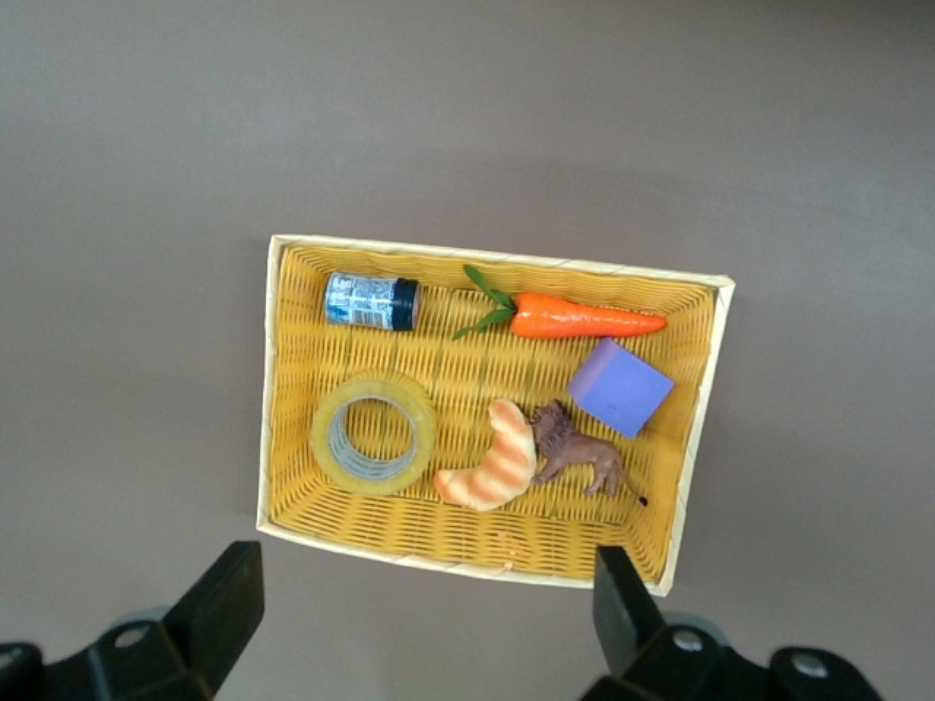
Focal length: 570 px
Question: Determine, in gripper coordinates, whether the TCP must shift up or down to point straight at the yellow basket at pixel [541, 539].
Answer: down

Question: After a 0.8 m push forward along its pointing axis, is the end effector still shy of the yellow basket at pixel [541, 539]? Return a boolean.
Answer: false

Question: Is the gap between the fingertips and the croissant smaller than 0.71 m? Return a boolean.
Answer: true

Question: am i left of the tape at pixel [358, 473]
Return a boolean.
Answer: false

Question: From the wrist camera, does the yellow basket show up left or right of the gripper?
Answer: right

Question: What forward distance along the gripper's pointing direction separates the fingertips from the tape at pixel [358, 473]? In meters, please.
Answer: 0.354

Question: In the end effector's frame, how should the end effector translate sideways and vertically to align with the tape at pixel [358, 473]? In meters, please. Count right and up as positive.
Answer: [-0.090, -0.094]

